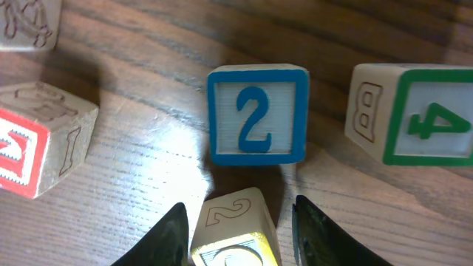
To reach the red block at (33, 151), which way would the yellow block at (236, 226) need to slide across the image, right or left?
left
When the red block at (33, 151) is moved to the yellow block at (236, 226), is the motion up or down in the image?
down
